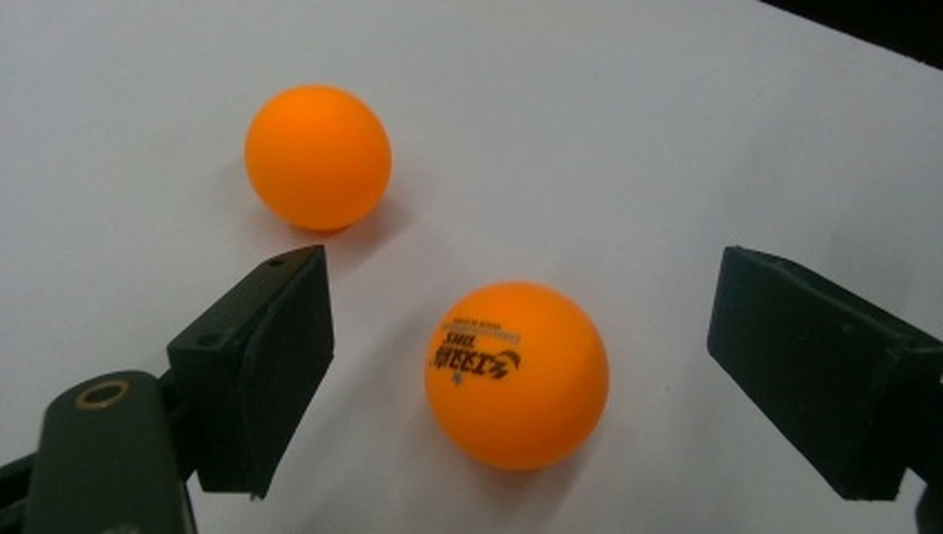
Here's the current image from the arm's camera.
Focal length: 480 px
To grab the printed ball at pixel (517, 372) from the side while staying clear of the plain ball at pixel (316, 156), approach from its right or left side, camera's view?
Answer:
Right
Explaining to a person looking back at the camera: is the printed ball at pixel (517, 372) on their left or right relative to the plain ball at pixel (316, 156)?
Answer:
Left
